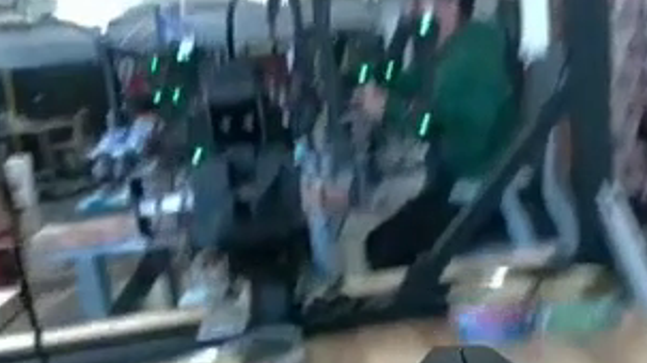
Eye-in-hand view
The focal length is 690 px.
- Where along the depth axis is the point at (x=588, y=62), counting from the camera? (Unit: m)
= 0.704
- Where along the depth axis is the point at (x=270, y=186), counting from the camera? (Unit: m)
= 0.571
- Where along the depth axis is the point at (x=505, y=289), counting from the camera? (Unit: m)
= 0.658
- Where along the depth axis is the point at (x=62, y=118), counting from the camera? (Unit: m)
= 3.887
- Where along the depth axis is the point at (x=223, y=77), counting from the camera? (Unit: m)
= 0.590
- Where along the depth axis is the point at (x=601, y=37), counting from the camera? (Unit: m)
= 0.699
